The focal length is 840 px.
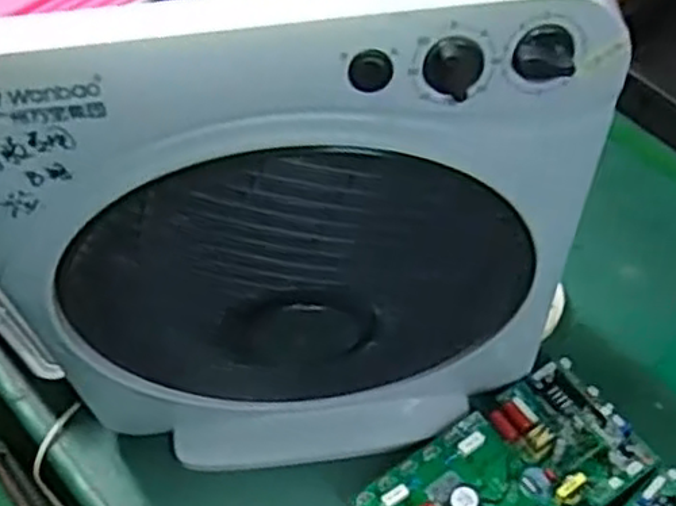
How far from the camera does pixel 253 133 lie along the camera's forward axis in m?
0.45

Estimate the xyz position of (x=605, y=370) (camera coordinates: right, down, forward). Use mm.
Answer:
(243, 107, 758)

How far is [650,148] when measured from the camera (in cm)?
95.0

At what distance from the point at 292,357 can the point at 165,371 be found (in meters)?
0.10

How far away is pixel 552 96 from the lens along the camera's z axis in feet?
1.46

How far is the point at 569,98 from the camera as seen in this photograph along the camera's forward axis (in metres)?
0.45

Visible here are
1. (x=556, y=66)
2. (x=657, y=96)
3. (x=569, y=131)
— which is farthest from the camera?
(x=657, y=96)

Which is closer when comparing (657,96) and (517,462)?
(517,462)

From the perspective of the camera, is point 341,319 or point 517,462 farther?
point 517,462

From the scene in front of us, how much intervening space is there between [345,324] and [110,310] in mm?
158

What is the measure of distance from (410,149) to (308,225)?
0.08m

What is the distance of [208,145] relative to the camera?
452 millimetres

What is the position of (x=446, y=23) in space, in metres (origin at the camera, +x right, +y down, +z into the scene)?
(0.052, -0.110, 0.413)

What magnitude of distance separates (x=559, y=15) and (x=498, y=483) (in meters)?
0.39

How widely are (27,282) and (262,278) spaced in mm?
146

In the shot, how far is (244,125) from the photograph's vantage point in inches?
17.42

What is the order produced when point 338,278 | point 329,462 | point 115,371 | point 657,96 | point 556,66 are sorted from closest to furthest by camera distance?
point 556,66
point 338,278
point 115,371
point 329,462
point 657,96

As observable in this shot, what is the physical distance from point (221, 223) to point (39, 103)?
12.0 cm

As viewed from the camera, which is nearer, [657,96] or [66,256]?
[66,256]

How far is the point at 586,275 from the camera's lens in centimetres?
83.2

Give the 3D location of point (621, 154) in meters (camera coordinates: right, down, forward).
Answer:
(0.316, -0.109, 0.943)

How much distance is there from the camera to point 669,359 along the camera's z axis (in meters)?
0.76

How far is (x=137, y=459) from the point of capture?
2.414 feet
